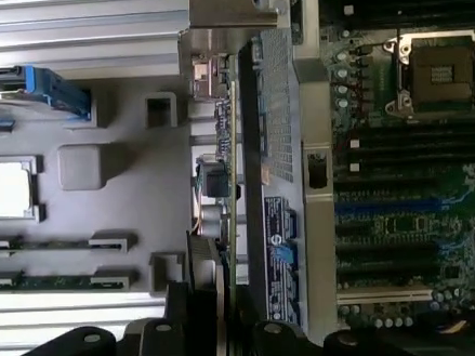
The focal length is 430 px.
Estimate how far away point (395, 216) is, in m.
0.389
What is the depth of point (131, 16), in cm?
40.5
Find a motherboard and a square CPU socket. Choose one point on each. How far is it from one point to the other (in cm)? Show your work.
Motherboard: at (429, 100), depth ~ 37.8 cm
Square CPU socket: at (443, 69), depth ~ 37.6 cm
Offset across the image ~ 2.9 cm
Depth offset = 37.8 - 37.6 = 0.2 cm
Straight-line distance = sqrt(offset across the image**2 + depth offset**2) = sqrt(2.9**2 + 0.2**2) = 2.9 cm
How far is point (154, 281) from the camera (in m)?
0.377
